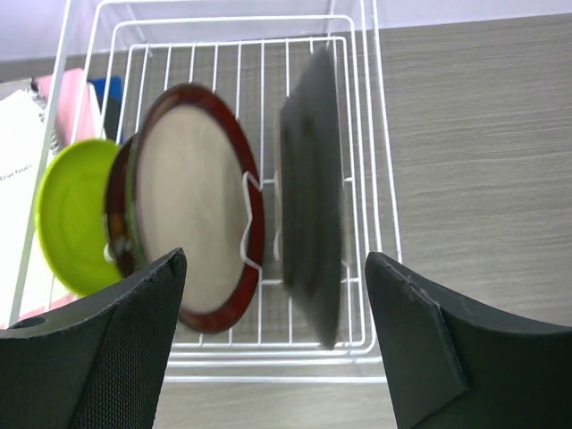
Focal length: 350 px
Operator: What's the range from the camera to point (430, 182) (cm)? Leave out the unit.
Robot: 40.4
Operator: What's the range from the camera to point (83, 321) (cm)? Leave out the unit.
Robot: 7.4
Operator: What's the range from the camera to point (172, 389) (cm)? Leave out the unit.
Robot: 35.5
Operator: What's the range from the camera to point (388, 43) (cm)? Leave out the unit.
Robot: 45.3
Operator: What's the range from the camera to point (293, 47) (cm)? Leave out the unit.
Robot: 45.3
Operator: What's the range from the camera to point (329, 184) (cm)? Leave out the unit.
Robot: 17.4
